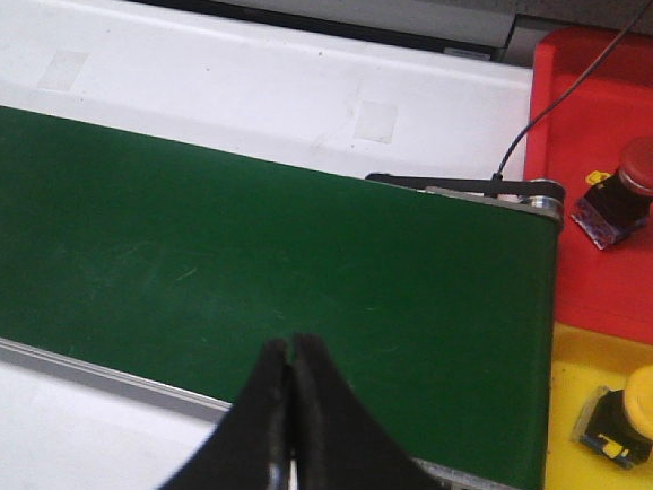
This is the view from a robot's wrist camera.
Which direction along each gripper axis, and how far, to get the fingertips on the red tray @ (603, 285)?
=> 20.4 cm to the right, 9.4 cm down, 23.9 cm forward
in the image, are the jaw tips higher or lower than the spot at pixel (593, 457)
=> Higher
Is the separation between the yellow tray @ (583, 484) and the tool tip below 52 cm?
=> Yes
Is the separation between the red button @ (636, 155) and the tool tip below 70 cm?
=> Yes
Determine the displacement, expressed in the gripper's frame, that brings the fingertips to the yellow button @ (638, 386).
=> 16.3 cm to the right, 9.3 cm down, 12.7 cm forward
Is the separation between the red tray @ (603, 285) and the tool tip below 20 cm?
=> No
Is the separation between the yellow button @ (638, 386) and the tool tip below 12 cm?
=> No
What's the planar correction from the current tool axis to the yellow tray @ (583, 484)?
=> 16.2 cm to the right, 17.3 cm down
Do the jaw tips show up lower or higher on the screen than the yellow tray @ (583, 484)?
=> Higher
